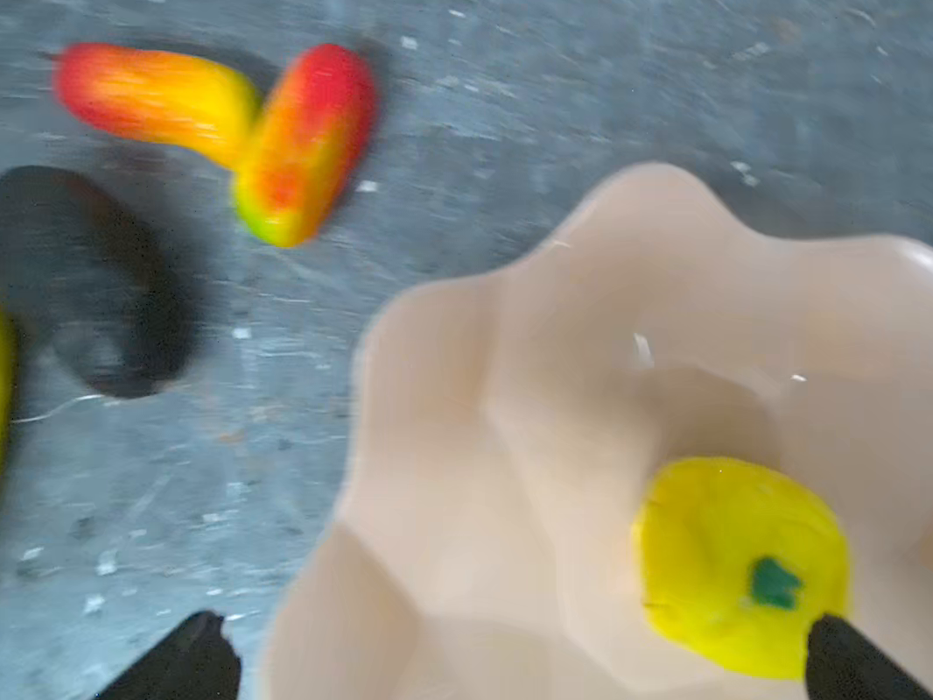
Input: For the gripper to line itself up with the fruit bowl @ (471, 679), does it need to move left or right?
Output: left
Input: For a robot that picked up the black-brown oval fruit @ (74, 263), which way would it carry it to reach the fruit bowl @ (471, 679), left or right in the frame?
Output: right
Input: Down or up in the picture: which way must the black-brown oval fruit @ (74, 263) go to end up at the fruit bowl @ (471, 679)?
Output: down
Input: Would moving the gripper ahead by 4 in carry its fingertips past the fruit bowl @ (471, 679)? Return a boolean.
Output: True
